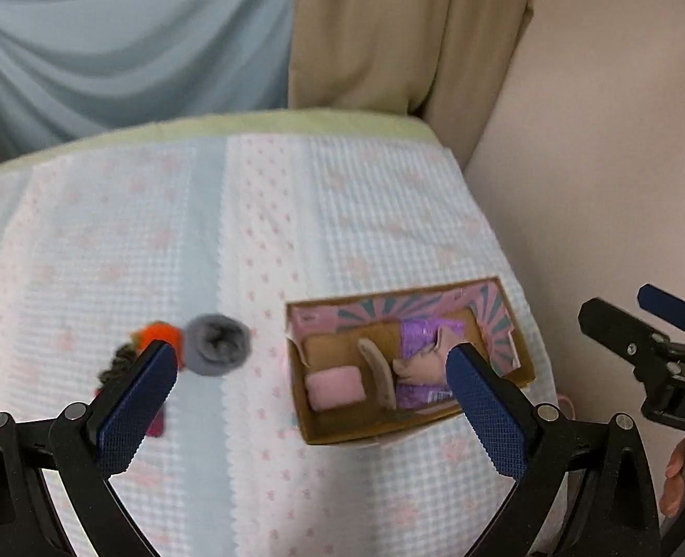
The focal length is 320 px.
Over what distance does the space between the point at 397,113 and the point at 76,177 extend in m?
0.851

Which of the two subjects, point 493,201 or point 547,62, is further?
point 493,201

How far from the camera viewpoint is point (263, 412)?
403mm

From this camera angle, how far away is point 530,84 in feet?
1.911

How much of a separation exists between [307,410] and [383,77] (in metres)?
0.751

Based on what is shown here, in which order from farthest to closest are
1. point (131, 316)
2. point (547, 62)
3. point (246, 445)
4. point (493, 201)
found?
point (493, 201) > point (547, 62) > point (131, 316) > point (246, 445)

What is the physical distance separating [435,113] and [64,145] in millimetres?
1076

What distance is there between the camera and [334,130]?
711 mm

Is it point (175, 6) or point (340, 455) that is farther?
point (175, 6)

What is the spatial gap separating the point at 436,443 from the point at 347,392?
162mm

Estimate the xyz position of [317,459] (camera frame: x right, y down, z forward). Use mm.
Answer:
(-28, 243, 379)

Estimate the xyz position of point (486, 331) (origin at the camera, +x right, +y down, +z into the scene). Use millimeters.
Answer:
(229, 86, 470)

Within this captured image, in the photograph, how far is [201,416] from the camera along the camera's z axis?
38.3 cm

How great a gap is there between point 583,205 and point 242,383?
2.373ft

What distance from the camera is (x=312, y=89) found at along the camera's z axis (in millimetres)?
728

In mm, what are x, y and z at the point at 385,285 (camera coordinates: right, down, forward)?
(70, 12, 520)

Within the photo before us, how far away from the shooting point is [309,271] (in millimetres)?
514

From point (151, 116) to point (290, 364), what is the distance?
97.1 centimetres

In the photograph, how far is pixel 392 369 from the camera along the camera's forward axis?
43.8 cm

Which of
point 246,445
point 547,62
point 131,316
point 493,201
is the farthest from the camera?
point 493,201

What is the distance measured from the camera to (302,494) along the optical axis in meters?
0.350

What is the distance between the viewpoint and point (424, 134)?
0.774 m
